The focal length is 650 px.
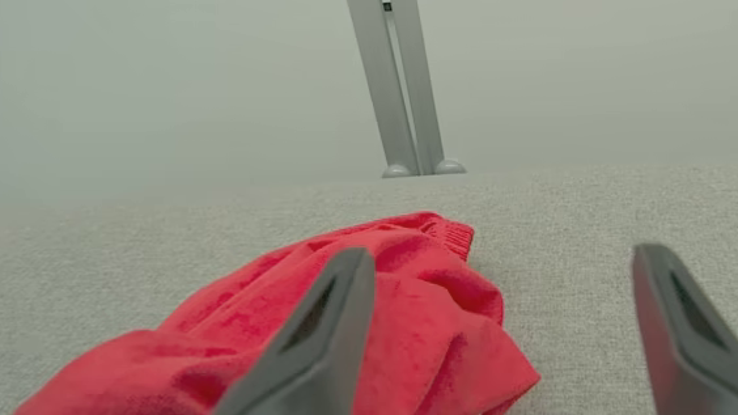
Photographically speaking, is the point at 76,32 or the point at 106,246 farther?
the point at 76,32

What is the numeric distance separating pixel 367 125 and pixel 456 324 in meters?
0.65

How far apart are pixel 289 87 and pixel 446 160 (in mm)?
215

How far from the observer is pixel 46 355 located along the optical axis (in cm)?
37.1

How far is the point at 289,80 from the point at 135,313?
487mm

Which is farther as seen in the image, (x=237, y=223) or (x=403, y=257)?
(x=237, y=223)

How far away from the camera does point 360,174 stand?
861 millimetres

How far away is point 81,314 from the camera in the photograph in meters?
0.40

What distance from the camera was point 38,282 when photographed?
1.486ft

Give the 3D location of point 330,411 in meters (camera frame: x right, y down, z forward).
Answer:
(-0.005, 0.027, 0.087)

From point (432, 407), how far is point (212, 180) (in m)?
0.77

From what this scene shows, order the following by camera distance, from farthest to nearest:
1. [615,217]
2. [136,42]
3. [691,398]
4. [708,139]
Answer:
[136,42]
[708,139]
[615,217]
[691,398]

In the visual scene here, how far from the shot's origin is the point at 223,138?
88.9cm

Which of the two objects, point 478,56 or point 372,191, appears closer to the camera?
point 372,191

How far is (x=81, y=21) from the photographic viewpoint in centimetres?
85.7

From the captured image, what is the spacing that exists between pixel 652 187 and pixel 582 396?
0.20 metres

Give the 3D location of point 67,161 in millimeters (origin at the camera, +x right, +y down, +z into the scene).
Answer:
(-413, -63, 972)

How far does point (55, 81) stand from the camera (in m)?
0.91

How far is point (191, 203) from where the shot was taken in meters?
0.53

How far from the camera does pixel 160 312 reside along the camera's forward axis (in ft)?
1.25

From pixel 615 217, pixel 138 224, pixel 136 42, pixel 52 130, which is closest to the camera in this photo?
pixel 615 217

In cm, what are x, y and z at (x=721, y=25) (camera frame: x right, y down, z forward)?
(38.1, -19.9, 65.1)

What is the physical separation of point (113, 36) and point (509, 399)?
2.573ft
